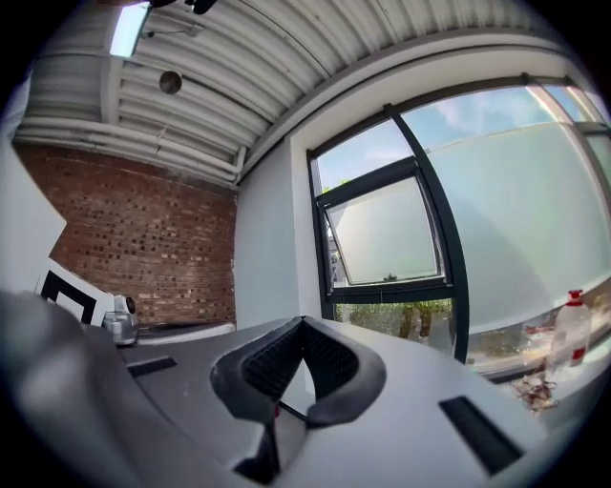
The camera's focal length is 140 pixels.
> Please determine how far apart the spot at pixel 412,196 and the point located at 388,233 are. Answer in cm. Just the number.
34.2
> How much distance separates the camera from the point located at 388,233 in cm? Just the number.
107.7
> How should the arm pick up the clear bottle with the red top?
Gently around the body, kept upright
> Give the 3D distance separating the spot at pixel 409,257 and the spot at pixel 408,195. Answer in cm. Just the number.
48.9
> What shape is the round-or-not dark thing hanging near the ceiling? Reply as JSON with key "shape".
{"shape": "round"}
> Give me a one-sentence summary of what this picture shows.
A fisheye wrist-camera view of a gripper in a room with a brick wall, a white corrugated ceiling and big dark-framed windows, with a clear bottle on the right.
> Estimate depth: the spot at pixel 381,234. Answer in cm. Just the number.
111.3
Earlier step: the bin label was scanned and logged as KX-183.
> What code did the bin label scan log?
The bin label scan logged KX-183.
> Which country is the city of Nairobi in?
Kenya
